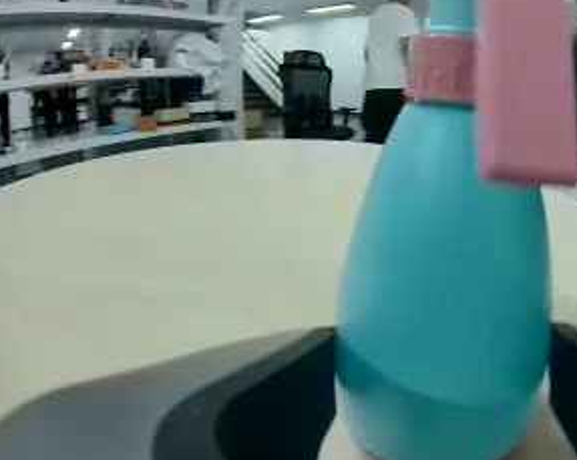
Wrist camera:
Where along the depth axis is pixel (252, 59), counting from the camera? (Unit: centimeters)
632.7 cm
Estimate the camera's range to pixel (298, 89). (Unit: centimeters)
258.8 cm
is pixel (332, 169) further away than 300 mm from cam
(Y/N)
Y
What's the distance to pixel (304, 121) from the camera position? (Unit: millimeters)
2706 mm
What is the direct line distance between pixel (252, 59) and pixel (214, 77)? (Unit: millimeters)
4659 mm
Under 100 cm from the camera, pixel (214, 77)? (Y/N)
N
